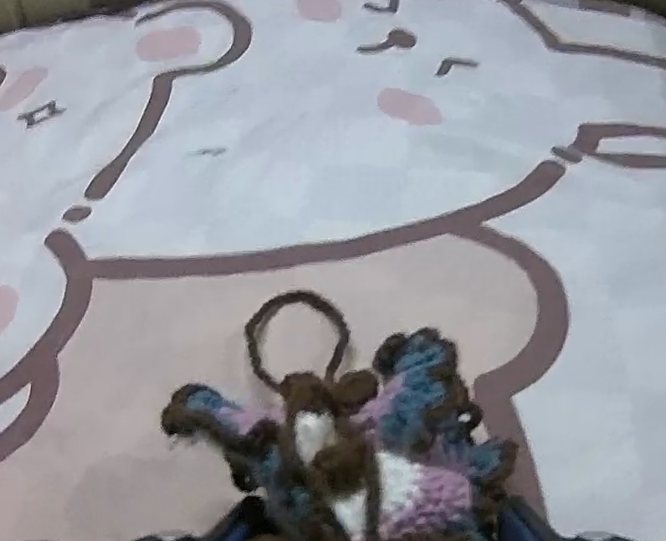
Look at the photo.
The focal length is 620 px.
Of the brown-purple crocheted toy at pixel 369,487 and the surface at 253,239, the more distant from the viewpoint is the surface at 253,239.
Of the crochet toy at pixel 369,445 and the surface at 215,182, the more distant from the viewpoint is the surface at 215,182.
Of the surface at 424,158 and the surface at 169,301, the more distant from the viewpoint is the surface at 424,158.
